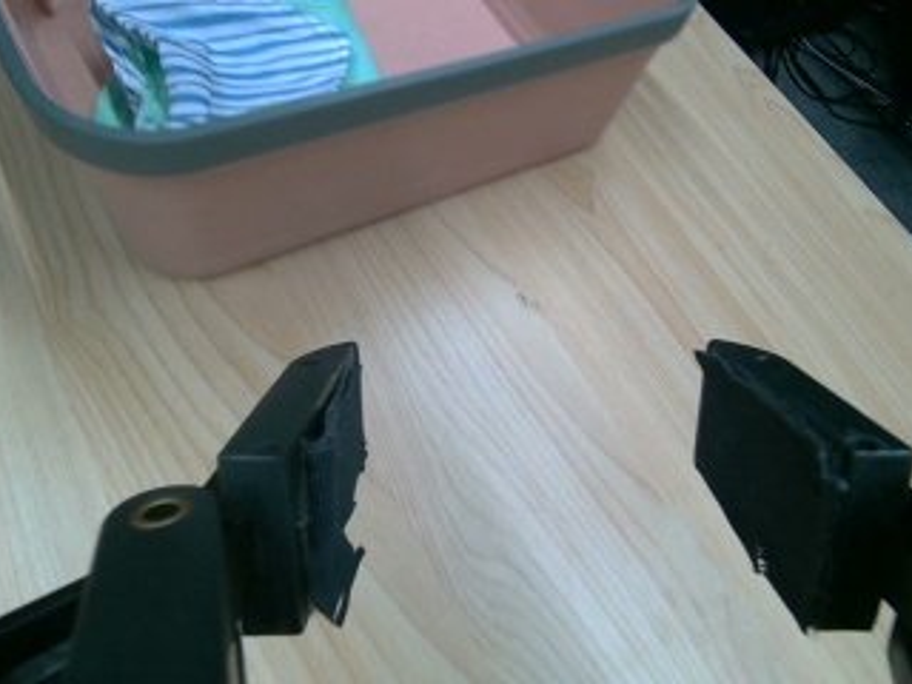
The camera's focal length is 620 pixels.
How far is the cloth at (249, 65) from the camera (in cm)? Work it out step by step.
Physical size ≈ 9.8 cm
Opposite edges: (115, 65), (349, 65)
Apparent size = 349 - 115 = 234 px
Distance = focal length · physical size / apparent size = 620 · 9.8 / 234 = 26.0 cm
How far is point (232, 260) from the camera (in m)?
0.249
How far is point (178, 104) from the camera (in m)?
0.238
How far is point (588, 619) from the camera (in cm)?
22.9
